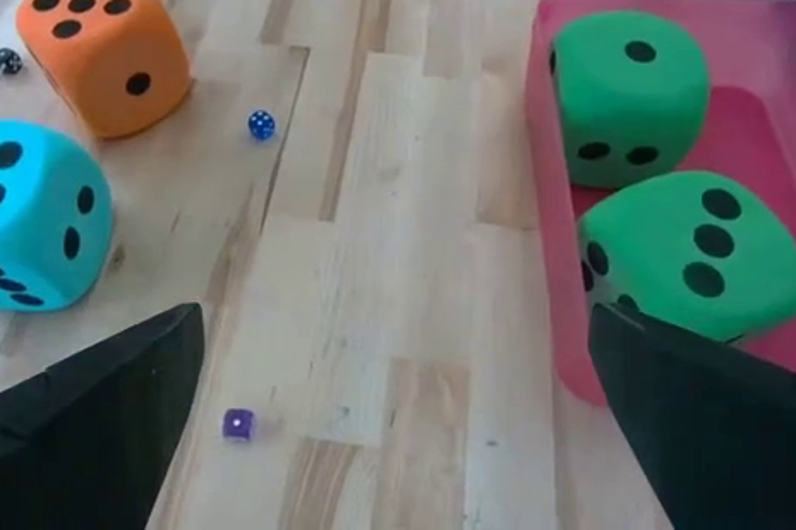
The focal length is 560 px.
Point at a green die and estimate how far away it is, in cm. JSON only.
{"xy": [690, 249], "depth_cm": 24.2}
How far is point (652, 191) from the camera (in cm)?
26.0
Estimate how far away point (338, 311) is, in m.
0.317
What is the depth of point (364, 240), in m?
0.341
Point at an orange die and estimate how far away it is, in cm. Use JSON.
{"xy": [95, 24], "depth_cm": 32.7}
